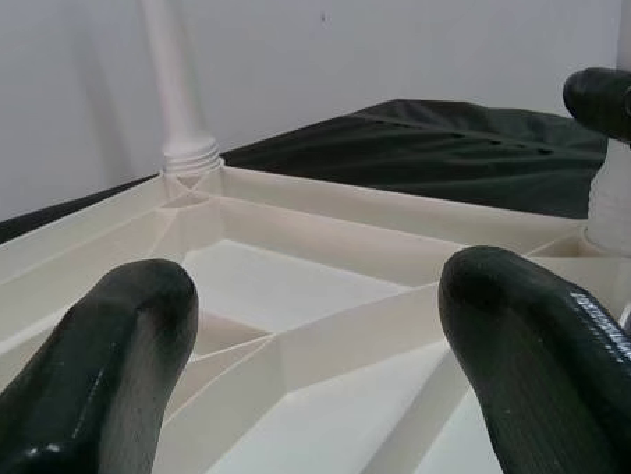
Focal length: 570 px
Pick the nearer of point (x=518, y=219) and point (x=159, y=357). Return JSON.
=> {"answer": "point (x=159, y=357)"}
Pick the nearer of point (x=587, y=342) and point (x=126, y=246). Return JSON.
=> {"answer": "point (x=587, y=342)"}
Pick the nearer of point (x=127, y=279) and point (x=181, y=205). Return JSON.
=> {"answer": "point (x=127, y=279)"}
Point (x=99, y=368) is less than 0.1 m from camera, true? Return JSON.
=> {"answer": true}
